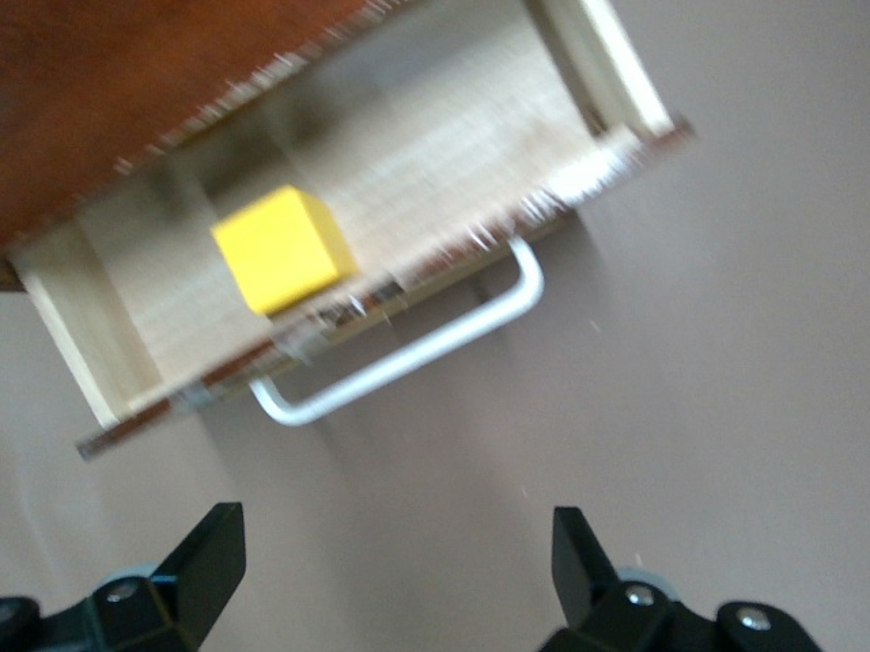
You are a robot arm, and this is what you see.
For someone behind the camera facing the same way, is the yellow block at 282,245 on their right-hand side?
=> No
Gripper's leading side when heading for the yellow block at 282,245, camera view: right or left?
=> Left
